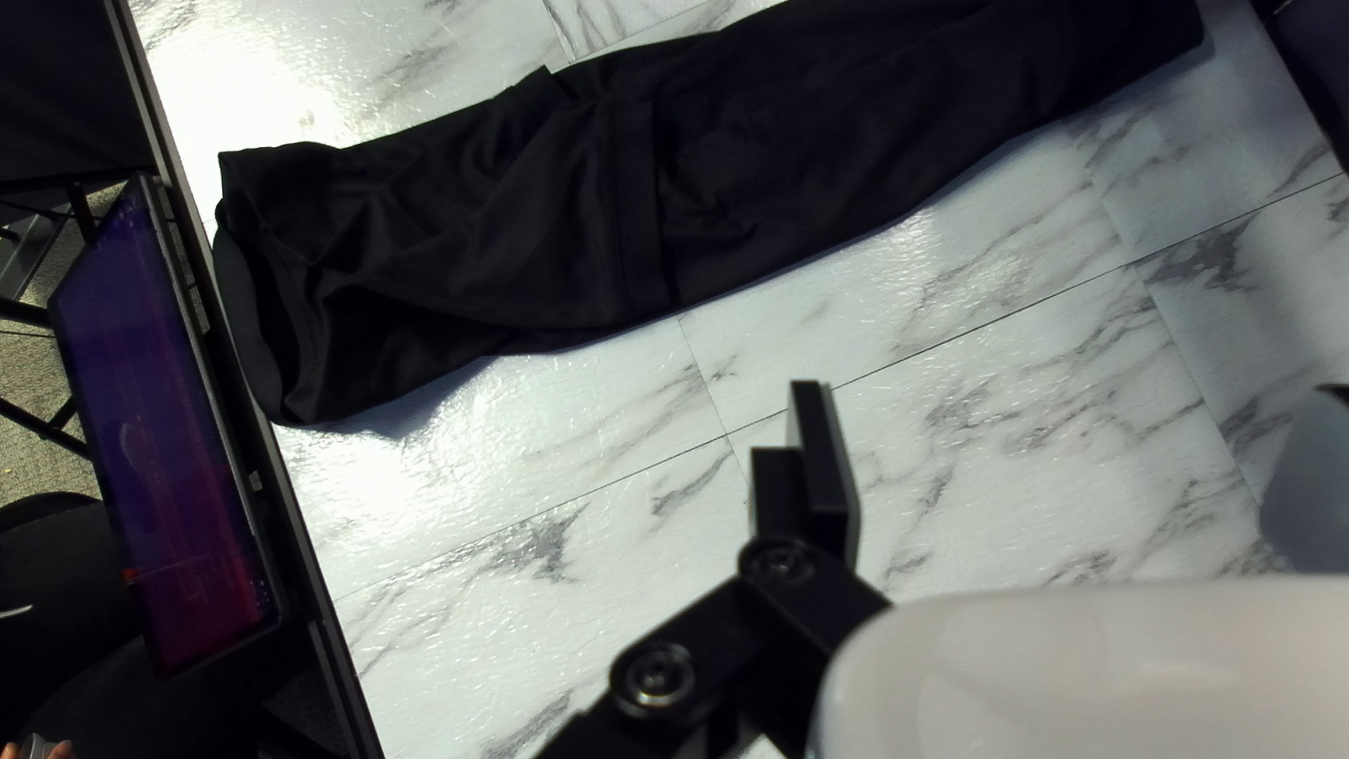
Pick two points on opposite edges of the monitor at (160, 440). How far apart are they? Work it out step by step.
Actual size ≈ 35.6 cm
Edge pixels: (100, 226), (220, 654)
Size in pixels = sqrt((220 - 100)^2 + (654 - 226)^2) = 445 px
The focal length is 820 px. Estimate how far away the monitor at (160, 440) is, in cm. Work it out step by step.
Depth = focal length * actual size / size in pixels = 820 * 35.6 / 445 = 65.6 cm
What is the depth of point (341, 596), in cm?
58.7
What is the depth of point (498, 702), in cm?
57.1
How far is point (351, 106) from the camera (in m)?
0.632
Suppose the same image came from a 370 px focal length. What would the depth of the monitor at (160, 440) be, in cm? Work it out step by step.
Depth = focal length * actual size / size in pixels = 370 * 35.6 / 445 = 29.6 cm
